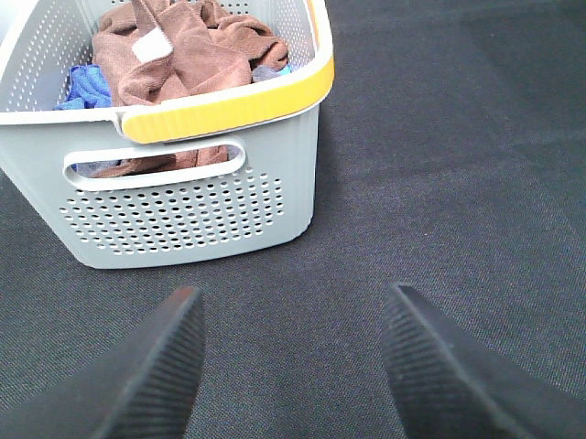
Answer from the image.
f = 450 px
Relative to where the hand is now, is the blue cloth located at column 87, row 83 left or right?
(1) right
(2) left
2
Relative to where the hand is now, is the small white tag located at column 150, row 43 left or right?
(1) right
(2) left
2
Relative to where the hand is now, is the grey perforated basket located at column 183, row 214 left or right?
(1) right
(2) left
2
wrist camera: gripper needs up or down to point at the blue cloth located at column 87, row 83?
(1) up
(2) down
1
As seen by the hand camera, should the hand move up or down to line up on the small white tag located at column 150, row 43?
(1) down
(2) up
2
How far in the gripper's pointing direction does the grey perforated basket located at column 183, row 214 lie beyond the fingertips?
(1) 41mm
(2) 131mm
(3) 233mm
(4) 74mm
3
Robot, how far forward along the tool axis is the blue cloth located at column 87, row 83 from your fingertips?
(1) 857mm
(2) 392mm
2
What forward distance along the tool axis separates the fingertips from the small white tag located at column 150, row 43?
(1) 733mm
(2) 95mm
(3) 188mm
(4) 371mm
4
